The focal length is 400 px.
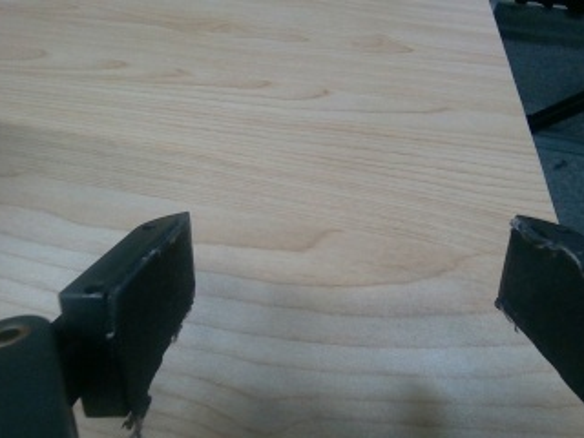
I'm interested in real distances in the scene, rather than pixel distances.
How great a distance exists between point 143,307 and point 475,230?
13.1 centimetres

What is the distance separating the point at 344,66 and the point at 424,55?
0.06m

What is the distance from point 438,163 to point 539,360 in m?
0.09

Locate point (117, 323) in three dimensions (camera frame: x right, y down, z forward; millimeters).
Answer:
(-28, 17, 66)

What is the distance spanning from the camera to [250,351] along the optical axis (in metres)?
0.12

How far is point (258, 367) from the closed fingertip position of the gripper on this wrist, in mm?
46

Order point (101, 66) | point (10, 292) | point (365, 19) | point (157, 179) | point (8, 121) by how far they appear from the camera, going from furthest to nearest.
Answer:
point (365, 19)
point (101, 66)
point (8, 121)
point (157, 179)
point (10, 292)

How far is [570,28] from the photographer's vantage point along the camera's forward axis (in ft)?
5.69

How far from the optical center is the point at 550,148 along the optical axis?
1.21 m

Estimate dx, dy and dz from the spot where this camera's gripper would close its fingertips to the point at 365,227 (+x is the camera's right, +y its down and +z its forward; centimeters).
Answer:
(1.6, -0.3, 4.4)

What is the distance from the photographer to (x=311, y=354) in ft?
0.40

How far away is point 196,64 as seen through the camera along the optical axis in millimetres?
233

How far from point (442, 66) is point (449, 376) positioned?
19.2cm

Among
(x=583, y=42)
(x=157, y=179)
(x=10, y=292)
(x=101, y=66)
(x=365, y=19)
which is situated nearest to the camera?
(x=10, y=292)

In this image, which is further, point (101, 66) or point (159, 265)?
point (101, 66)

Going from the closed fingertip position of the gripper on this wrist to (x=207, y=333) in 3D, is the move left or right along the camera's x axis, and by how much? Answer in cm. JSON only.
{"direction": "left", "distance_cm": 4.0}

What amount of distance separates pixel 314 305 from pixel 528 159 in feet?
0.43

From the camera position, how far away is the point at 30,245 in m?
0.15

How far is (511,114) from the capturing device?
0.21m

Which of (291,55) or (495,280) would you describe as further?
(291,55)

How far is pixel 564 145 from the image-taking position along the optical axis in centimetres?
122.1

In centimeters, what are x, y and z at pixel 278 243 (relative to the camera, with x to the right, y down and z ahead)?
(-0.5, 0.9, 15.0)

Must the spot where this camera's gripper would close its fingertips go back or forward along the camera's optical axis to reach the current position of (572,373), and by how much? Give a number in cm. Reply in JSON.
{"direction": "back", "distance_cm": 3.9}

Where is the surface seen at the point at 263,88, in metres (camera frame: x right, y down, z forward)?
(-0.015, -0.071, 0.218)

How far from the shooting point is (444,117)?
0.20 m

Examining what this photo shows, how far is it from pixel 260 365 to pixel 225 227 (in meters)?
0.06

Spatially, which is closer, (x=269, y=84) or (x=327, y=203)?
(x=327, y=203)
